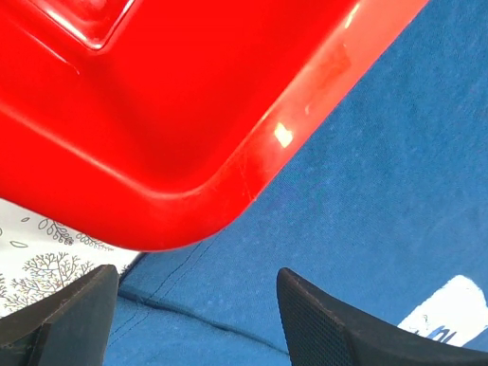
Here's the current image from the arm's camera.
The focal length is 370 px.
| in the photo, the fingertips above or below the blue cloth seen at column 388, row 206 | below |
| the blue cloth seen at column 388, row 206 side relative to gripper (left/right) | right |
